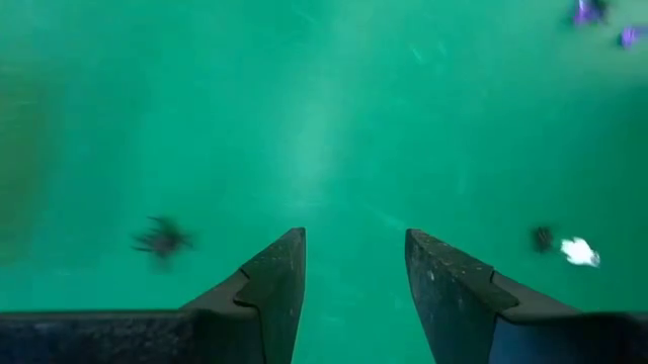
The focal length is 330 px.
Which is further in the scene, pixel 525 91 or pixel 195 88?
pixel 525 91

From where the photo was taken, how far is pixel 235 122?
8.37 inches

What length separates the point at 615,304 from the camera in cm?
31.2

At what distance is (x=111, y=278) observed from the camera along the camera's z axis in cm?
19.2

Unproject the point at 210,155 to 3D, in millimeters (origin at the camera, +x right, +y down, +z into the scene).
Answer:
(-74, -19, 208)

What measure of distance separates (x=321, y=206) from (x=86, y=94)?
157mm

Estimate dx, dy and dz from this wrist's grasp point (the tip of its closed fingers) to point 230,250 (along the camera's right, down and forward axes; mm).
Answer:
(-72, 23, 102)

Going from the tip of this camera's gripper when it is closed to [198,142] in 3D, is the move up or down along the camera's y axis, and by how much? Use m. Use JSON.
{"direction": "up", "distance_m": 0.046}

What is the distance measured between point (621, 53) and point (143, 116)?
42.3 cm

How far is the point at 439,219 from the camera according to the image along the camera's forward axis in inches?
10.12

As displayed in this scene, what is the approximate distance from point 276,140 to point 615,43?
0.34 m

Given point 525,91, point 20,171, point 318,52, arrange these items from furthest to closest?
point 525,91 > point 318,52 > point 20,171

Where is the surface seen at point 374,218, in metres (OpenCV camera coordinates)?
(0.035, 0.025, 0.241)

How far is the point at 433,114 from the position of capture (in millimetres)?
256

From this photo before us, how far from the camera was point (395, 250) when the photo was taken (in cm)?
24.6

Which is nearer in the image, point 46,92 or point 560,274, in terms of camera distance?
point 46,92

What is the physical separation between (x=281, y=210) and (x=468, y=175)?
153 mm

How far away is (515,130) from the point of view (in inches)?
10.98

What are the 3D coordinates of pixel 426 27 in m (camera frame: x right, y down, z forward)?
(0.078, -0.123, 0.254)

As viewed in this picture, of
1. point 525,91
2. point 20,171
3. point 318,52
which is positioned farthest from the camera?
point 525,91

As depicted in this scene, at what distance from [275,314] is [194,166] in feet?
0.53

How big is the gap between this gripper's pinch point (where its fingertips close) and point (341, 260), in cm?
12.8

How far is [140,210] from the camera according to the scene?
7.72 inches

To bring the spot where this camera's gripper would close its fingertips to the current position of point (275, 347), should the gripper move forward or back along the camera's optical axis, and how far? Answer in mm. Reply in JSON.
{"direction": "back", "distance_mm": 41}

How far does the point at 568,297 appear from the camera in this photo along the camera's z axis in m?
0.29

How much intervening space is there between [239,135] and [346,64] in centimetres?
9.2

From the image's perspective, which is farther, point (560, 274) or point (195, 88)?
point (560, 274)
